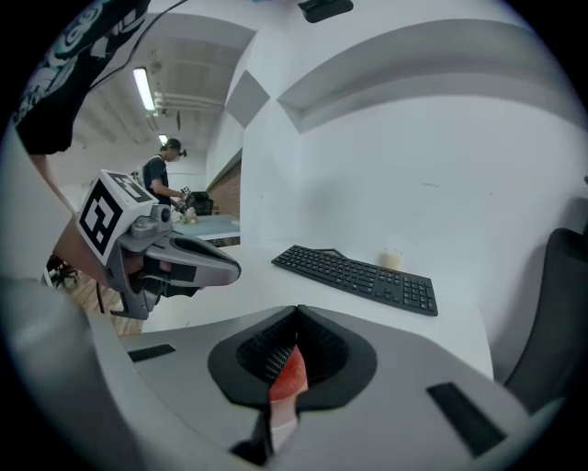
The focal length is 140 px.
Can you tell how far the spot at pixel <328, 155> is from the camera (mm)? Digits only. 545
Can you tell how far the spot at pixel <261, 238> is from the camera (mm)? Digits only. 691
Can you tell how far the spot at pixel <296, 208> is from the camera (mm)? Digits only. 754
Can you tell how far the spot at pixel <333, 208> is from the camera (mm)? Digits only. 564
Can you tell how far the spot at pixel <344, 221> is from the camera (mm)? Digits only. 525
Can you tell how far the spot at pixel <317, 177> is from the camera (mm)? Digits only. 609
